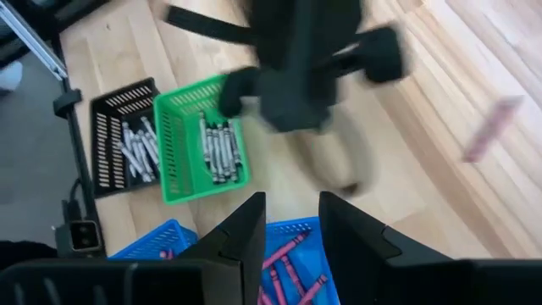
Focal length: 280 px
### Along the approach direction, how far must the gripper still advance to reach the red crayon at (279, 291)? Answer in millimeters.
~150 mm.

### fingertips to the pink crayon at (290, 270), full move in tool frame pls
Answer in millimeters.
Right: 16 mm, down: 188 mm, forward: 160 mm.

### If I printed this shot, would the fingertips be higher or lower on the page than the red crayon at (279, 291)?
Higher.

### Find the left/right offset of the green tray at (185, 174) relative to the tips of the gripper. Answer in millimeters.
Left: 127 mm.

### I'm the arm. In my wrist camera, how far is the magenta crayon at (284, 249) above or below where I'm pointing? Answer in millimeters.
Down: 163 mm.

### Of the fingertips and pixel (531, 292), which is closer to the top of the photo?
The fingertips.

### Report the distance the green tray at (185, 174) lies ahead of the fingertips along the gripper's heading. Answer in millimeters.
~251 mm.

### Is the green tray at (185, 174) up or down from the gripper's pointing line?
Down.

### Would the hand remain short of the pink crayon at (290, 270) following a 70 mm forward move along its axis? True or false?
True.

